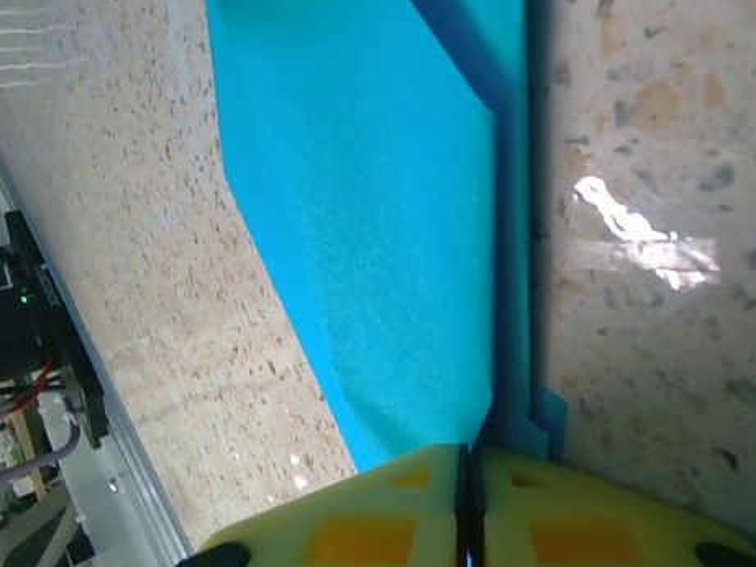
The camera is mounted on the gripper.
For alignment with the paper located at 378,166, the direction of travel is left.
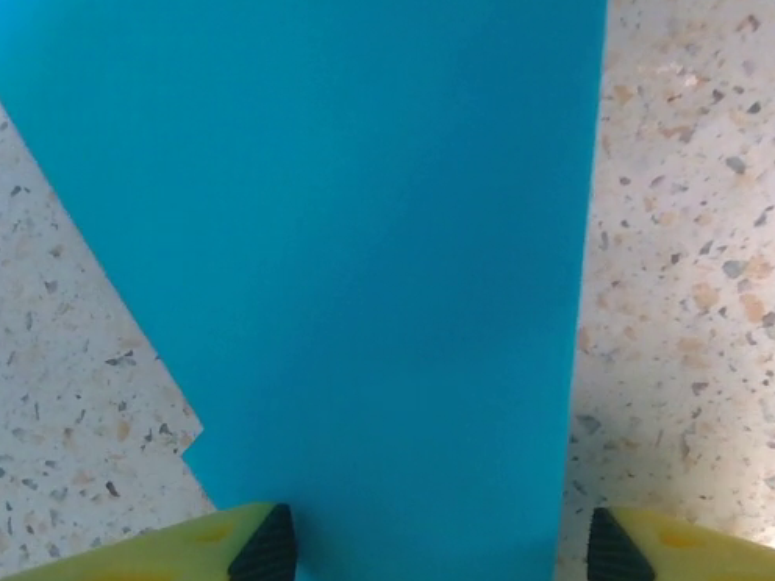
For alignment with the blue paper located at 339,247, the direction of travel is left.
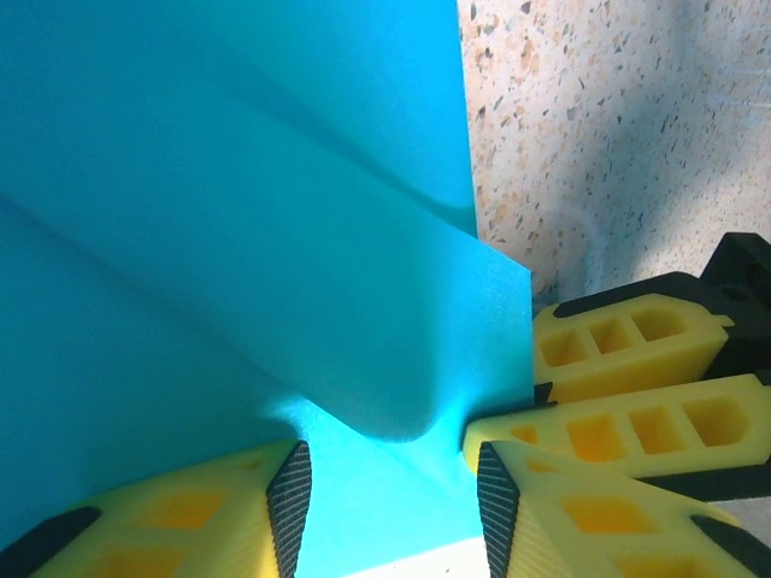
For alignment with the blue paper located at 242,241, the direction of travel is left.
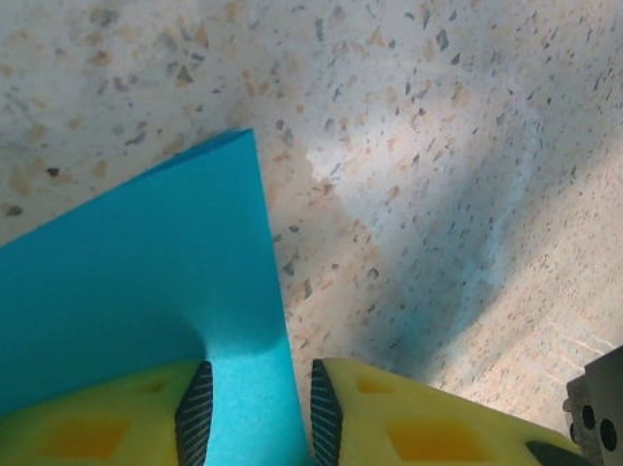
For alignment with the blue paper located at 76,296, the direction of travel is left.
